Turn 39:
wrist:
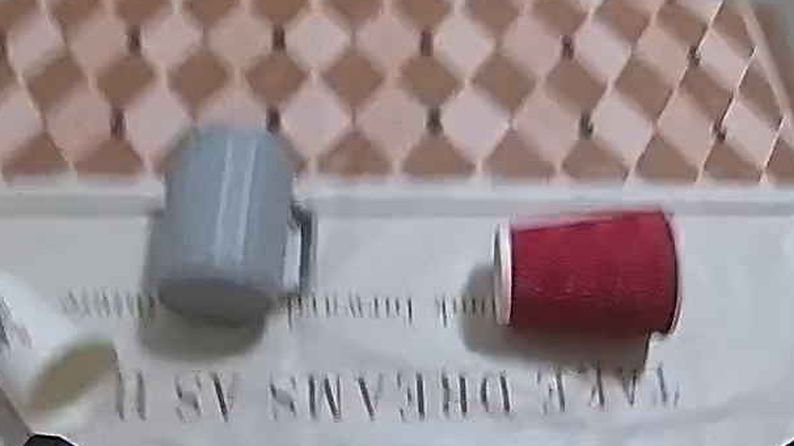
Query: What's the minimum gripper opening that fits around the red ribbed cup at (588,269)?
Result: Roughly 0.114m.
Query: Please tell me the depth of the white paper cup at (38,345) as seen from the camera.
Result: Roughly 0.415m.
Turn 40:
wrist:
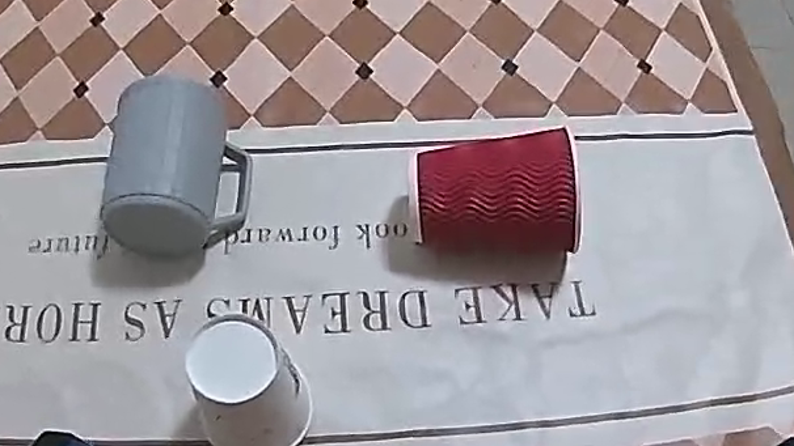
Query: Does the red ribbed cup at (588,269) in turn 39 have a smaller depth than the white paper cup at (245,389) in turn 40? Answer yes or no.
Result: No.
